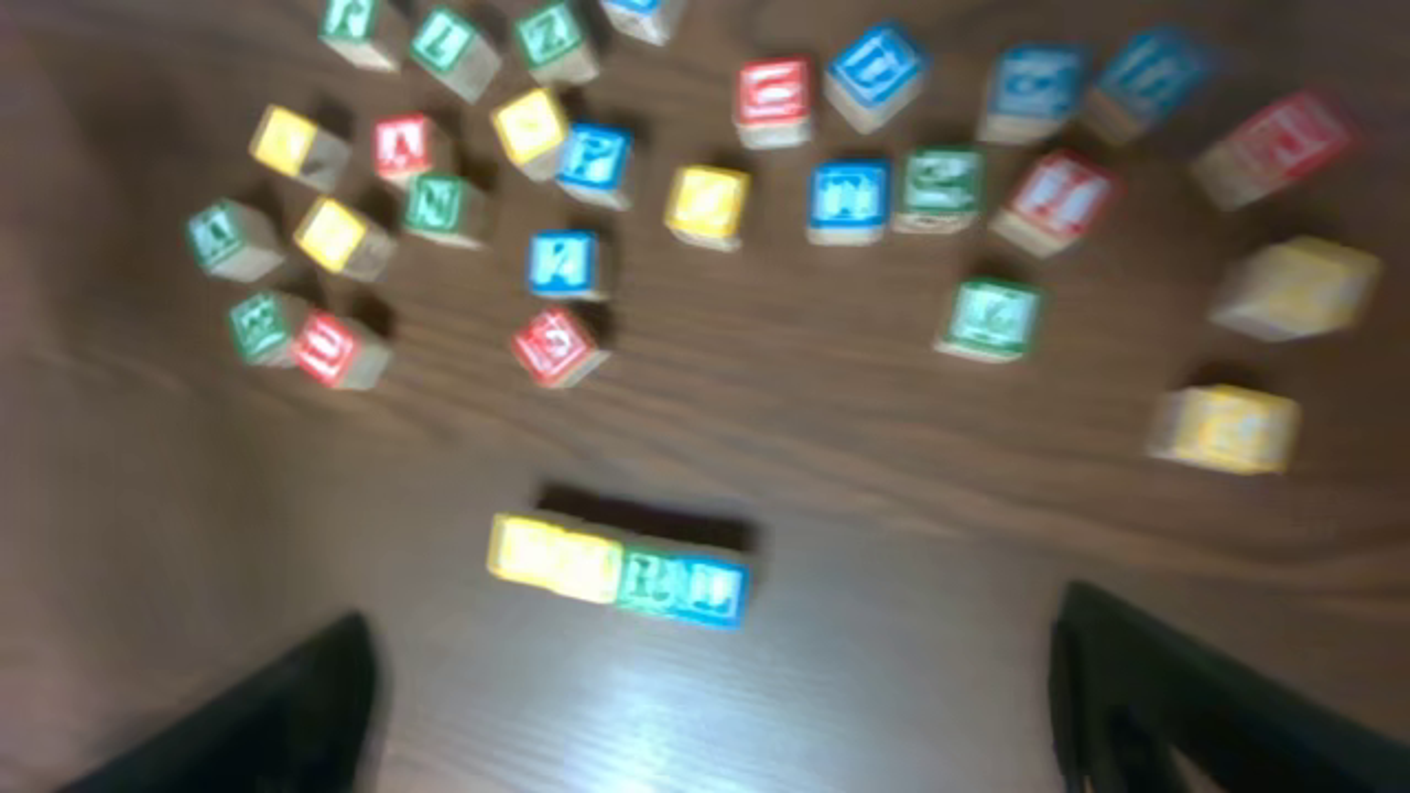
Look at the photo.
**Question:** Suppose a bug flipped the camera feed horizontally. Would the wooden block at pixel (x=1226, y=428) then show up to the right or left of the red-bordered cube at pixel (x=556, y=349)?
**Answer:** left

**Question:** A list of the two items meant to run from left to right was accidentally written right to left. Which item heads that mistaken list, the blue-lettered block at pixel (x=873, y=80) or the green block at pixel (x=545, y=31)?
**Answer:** the blue-lettered block

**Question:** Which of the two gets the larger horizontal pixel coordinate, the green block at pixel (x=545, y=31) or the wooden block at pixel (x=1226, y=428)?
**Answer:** the wooden block

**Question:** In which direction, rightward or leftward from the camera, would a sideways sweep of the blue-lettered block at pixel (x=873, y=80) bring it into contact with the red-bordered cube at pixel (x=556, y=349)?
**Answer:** leftward

